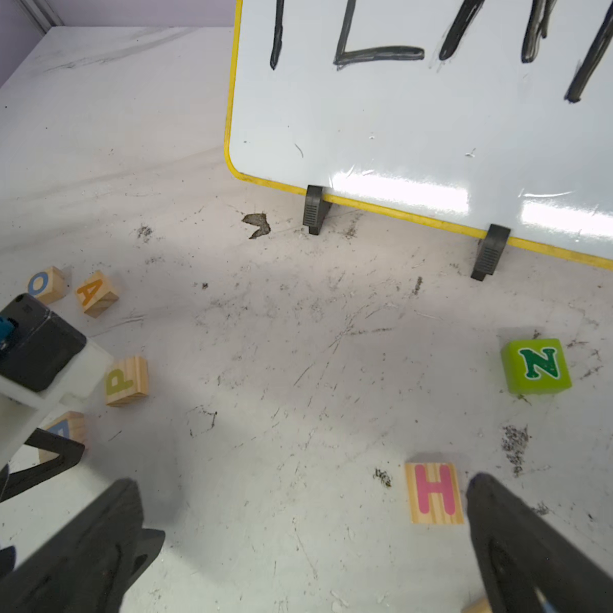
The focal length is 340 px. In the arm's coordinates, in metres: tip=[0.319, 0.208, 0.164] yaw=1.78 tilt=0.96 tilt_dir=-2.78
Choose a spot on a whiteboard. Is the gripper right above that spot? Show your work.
Whiteboard: at (398, 132)
Going straight down, the gripper lands at: (348, 496)
Offset right in the picture ≈ 0.057 m
Offset up in the picture ≈ 0.224 m
Picture right, in the arm's axes = (cos(yaw), sin(yaw)) = (cos(1.78), sin(1.78)) = (-0.208, 0.978)
Picture up, in the arm's axes = (-sin(yaw), cos(yaw)) = (-0.978, -0.208)
Move = offset right × picture right + offset up × picture up = 0.057 × (-0.208, 0.978) + 0.224 × (-0.978, -0.208) = (-0.231, 0.009) m
Goal = tip + move = (0.319, 0.208) + (-0.231, 0.009) = (0.088, 0.217) m
Distance to move = √((-0.231)² + 0.009²) = 0.231 m
Lined up (within 0.02 m)? 0.231 ≥ 0.02, so no
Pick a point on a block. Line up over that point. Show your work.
Block: at (97, 293)
Going straight down, the gripper lands at: (348, 496)
Offset right in the picture ≈ -0.218 m
Offset up in the picture ≈ 0.153 m
Picture right, in the arm's axes = (cos(yaw), sin(yaw)) = (cos(1.78), sin(1.78)) = (-0.208, 0.978)
Picture up, in the arm's axes = (-sin(yaw), cos(yaw)) = (-0.978, -0.208)
Move = offset right × picture right + offset up × picture up = -0.218 × (-0.208, 0.978) + 0.153 × (-0.978, -0.208) = (-0.104, -0.245) m
Goal = tip + move = (0.319, 0.208) + (-0.104, -0.245) = (0.215, -0.037) m
Distance to move = √((-0.104)² + (-0.245)²) = 0.266 m
Lined up to begin with (within 0.02 m)? 0.266 ≥ 0.02, so no
